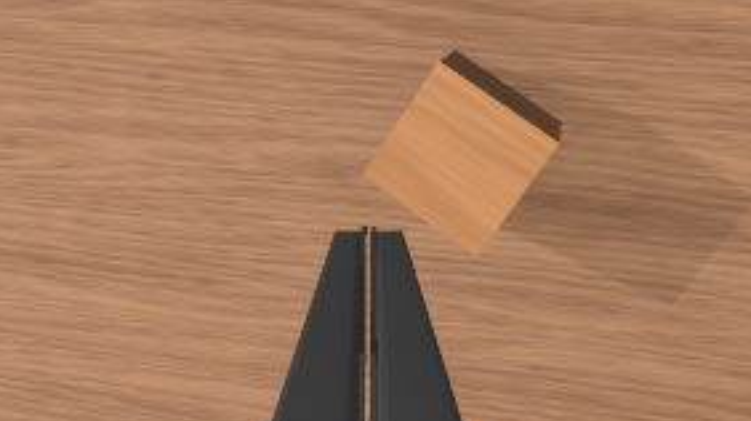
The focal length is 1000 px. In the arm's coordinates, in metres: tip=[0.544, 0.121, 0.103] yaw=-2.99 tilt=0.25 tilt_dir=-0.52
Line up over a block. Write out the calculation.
Block: pixel (464, 150)
Where the gripper would land: (452, 150)
Offset right in the image: about 0.003 m
Offset up in the image: about 0.000 m
Image right, in the arm's axes = (cos(yaw), sin(yaw)) = (cos(-2.99), sin(-2.99)) = (-0.989, -0.151)
Image up, in the arm's axes = (-sin(yaw), cos(yaw)) = (0.151, -0.989)
Move = offset right * image right + offset up * image up = 0.003 * (-0.989, -0.151) + 0.000 * (0.151, -0.989) = (-0.003, 0.000) m
Target = tip + move = (0.544, 0.121) + (-0.003, 0.000) = (0.541, 0.121) m
Length of the move = sqrt((-0.003)^2 + 0.000^2) = 0.003 m
Lined up already (within 0.02 m)? 0.003 < 0.02, so yes
